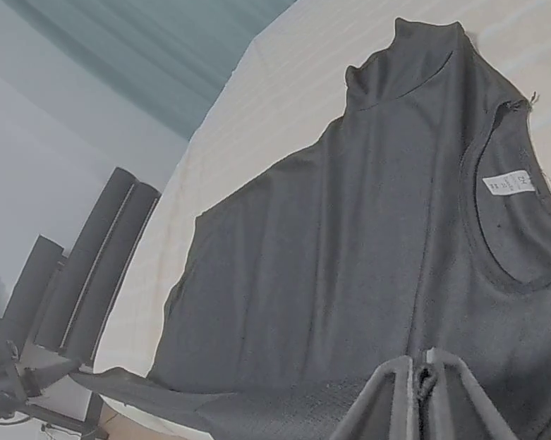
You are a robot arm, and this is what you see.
Measure the point at column 86, row 224 to the point at column 226, row 144, straight line. [inches]
=> 65.7
From where the camera is, is the point at column 377, row 332 the more distant one compared to the point at column 101, row 277? Return a boolean.
=> false
Say which is nearer to the lens: the point at column 226, row 144 or the point at column 451, row 156.
=> point at column 451, row 156
Judging from the image, how far is the point at column 507, row 49 from the point at column 451, row 156? [inches]
=> 5.4
Where along the depth axis is the point at column 86, row 224, counting from the camera? [inches]
=> 86.7
The point at column 487, row 206 — depth? [inches]
=> 8.6
distance camera the point at column 507, row 49
[inches]
=> 10.7
Tell me how far it is between the point at column 101, row 277 and the point at column 487, row 206. [inches]
=> 89.6
